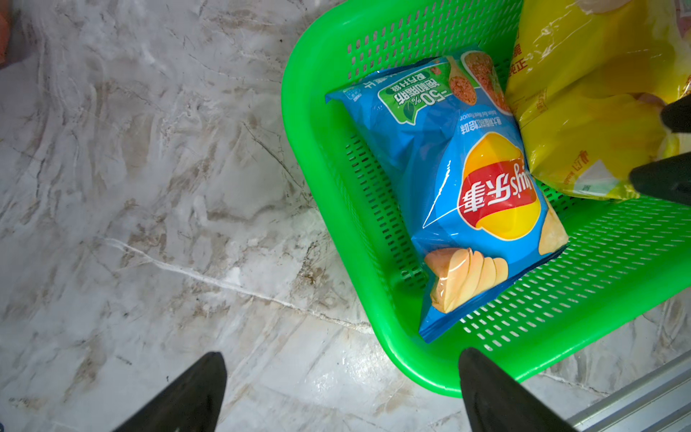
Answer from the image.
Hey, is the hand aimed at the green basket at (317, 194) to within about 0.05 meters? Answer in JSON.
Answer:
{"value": true}
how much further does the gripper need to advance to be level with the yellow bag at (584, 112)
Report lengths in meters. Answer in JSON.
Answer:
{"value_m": 0.12}
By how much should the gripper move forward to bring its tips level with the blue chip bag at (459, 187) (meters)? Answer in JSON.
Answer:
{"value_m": 0.10}
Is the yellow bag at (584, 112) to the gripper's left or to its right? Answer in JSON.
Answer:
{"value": "right"}
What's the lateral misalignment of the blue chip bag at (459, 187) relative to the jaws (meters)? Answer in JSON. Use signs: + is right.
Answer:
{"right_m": 0.08}
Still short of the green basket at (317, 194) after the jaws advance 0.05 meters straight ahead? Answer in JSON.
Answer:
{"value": true}
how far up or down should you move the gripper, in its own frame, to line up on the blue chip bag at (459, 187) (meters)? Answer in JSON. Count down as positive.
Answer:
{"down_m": -0.03}
